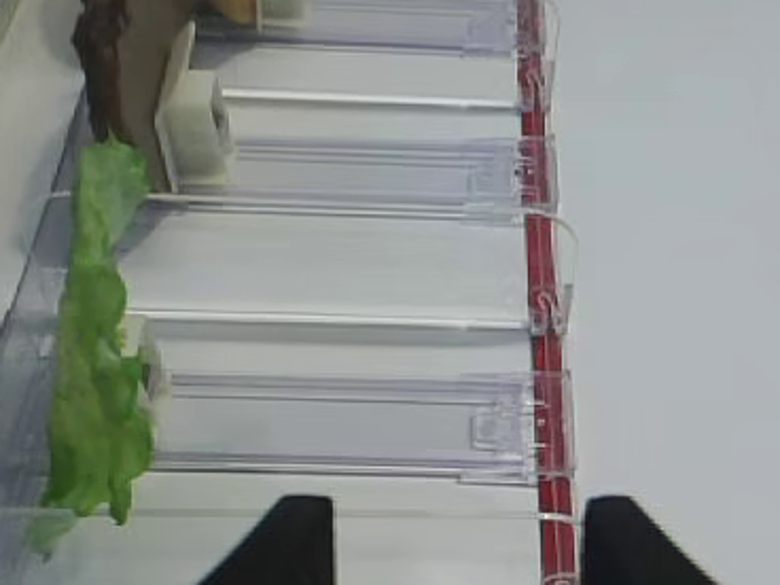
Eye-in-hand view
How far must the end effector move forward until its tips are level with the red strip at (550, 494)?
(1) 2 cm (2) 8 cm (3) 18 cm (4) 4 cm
3
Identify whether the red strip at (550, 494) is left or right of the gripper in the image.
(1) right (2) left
1
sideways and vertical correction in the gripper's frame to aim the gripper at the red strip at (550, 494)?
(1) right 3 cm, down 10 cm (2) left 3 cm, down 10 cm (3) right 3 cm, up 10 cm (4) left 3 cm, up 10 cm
1
